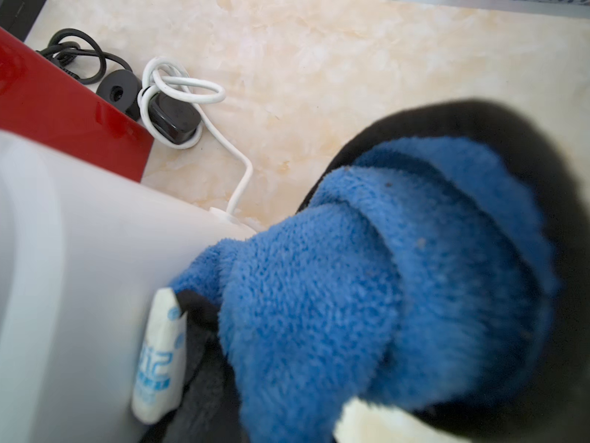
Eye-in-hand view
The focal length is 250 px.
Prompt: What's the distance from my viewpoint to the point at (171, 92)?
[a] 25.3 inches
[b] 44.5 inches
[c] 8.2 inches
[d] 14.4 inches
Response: [c]

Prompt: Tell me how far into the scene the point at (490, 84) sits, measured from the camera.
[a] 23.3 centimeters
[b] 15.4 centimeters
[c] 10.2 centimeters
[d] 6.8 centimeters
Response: [a]

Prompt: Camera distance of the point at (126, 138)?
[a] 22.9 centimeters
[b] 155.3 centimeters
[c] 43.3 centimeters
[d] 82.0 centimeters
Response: [a]

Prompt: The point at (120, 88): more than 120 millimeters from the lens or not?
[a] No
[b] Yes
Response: [b]

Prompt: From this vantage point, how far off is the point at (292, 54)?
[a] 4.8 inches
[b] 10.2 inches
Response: [b]

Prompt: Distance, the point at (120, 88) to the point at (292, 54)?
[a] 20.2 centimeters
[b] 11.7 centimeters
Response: [a]

